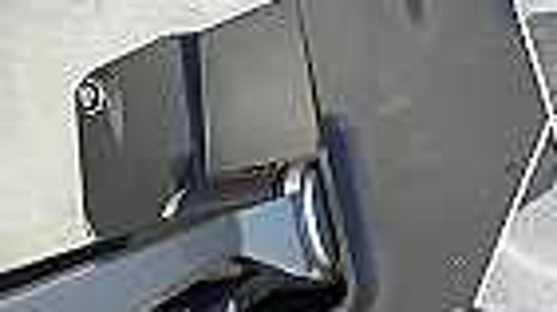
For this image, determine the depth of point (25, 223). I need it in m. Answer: 1.079 metres
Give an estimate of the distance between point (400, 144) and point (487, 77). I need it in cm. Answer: 11.0 centimetres
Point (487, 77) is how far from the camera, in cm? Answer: 35.5 centimetres
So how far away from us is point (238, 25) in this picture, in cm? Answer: 55.2 centimetres
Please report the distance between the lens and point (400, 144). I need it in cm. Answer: 38.2 centimetres
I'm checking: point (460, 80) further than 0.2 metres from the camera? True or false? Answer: true
